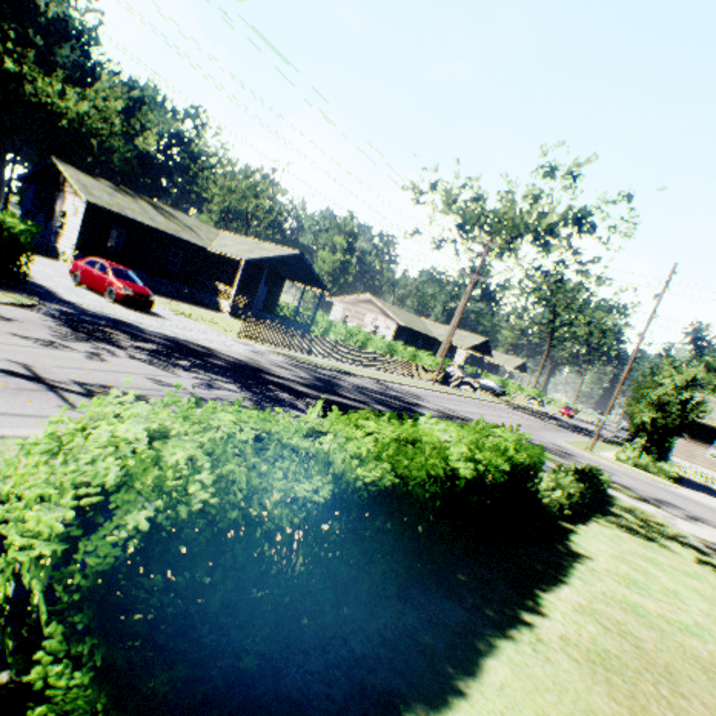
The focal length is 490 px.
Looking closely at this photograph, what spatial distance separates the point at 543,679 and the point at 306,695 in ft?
9.11

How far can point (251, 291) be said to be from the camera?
45138mm

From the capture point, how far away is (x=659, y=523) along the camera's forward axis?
16.3 m

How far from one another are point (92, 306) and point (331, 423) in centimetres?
1733

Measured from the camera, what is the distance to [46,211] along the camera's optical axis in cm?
3450

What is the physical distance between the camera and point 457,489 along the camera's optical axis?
575 cm

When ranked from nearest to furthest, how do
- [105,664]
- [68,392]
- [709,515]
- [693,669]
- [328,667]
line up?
1. [105,664]
2. [328,667]
3. [693,669]
4. [68,392]
5. [709,515]

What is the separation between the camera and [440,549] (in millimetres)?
5863

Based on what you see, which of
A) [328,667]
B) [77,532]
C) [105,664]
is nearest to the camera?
[77,532]

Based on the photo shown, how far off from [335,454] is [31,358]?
26.7 ft

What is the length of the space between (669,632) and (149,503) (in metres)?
8.32

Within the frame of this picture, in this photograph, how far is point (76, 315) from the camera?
1510cm

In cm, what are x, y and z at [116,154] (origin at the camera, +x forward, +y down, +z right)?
(6749, -2816, -3393)

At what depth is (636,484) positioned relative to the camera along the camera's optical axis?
79.2 ft

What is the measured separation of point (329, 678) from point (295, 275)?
131 ft

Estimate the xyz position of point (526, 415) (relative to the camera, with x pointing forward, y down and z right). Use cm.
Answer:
(4635, 544, 1504)

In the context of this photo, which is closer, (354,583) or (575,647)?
(354,583)

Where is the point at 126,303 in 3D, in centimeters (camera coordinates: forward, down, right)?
(2111, -238, -1033)

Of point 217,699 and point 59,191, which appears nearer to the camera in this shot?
point 217,699

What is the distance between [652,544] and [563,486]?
3.17 m

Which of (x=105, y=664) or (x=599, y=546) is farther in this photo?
(x=599, y=546)

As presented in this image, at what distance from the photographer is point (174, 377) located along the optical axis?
11.9 meters

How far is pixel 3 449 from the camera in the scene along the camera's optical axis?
513 cm
